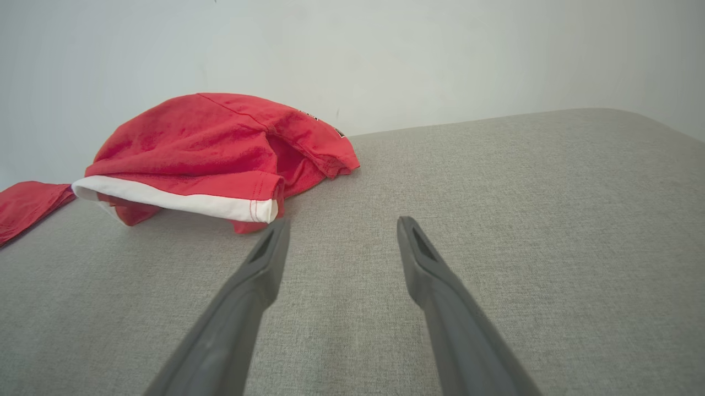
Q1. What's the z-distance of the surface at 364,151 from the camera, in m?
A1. Depth: 0.377 m.

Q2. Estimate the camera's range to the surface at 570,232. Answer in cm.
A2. Maybe 20.1 cm.

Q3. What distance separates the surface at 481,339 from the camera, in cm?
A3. Roughly 6.3 cm from the viewpoint.

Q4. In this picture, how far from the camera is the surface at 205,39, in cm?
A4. Roughly 55.4 cm.

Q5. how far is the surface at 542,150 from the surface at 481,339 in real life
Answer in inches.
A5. My estimate is 12.6 in.

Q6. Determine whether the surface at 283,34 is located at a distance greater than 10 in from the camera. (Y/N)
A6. Y

